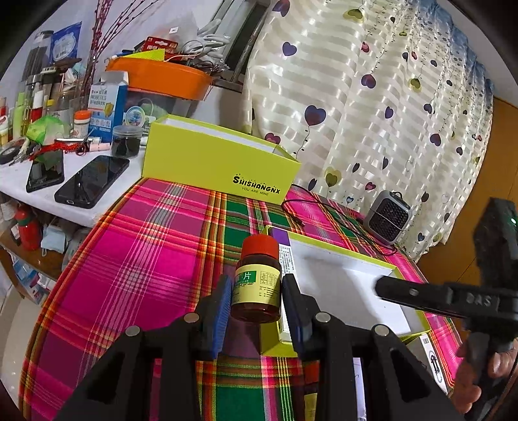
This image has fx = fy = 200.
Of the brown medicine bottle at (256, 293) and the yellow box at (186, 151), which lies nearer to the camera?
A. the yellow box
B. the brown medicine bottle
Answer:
B. the brown medicine bottle
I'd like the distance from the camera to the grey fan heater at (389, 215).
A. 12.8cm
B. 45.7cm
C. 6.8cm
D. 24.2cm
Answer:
B. 45.7cm
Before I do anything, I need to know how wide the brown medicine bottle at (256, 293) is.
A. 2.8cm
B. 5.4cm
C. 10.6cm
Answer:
A. 2.8cm
